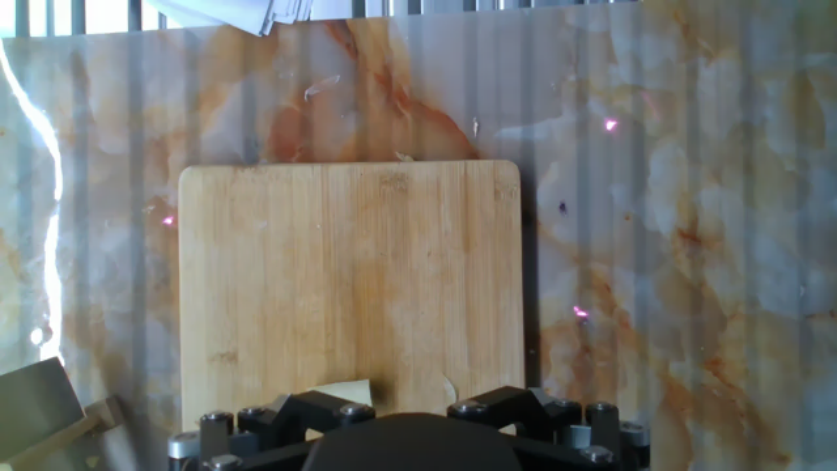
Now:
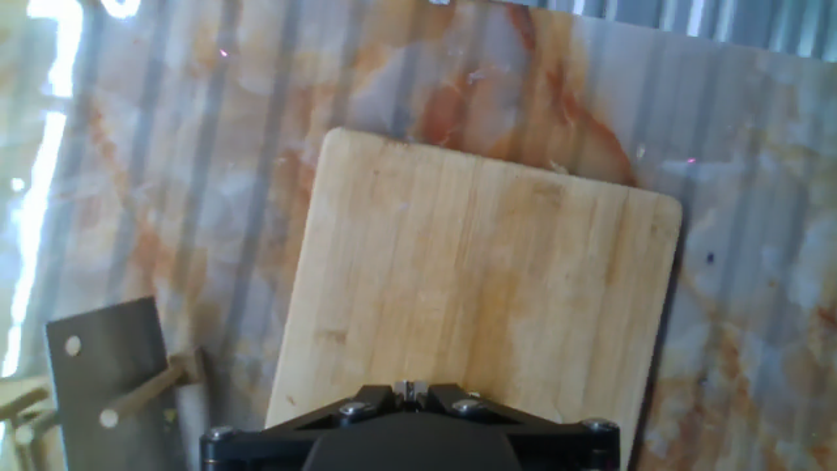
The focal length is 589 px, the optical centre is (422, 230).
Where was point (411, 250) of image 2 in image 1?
[280, 263]
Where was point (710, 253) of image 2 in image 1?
[562, 203]
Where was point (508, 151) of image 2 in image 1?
[355, 152]
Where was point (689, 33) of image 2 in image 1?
[502, 7]
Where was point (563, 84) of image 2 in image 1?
[391, 81]
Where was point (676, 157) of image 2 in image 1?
[510, 123]
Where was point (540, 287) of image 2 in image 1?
[406, 269]
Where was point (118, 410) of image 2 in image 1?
[12, 463]
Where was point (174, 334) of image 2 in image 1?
[89, 387]
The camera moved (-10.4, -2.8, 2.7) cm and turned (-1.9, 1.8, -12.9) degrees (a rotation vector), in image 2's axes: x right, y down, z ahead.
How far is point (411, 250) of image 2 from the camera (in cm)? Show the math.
In image 1: (280, 263)
Lens distortion: small
Without the rotation = (280, 263) rotated by (1.9, -1.8, 12.9) degrees = (259, 209)
Parallax in x = 259 − 411 = -152 px
Pixels from centre = 259 − 422 = -163 px
Depth = (focal length × move right − pixels from centre × move ahead) ÷ parallax = (589 × (-10.4) − (-163) × 2.7) ÷ (-152) = (-6125.6 − (-440.1)) ÷ (-152) = -5685.5 ÷ (-152) = 37.4 cm
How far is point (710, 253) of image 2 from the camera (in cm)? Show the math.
In image 1: (562, 203)
Lens distortion: small
Without the rotation = (562, 203) rotated by (1.9, -1.8, 12.9) degrees = (548, 214)
Parallax in x = 548 − 710 = -162 px
Pixels from centre = 548 − 422 = 126 px
Depth = (focal length × move right − pixels from centre × move ahead) ÷ parallax = (589 × (-10.4) − 126 × 2.7) ÷ (-162) = (-6125.6 − 340.2) ÷ (-162) = -6465.8 ÷ (-162) = 39.9 cm
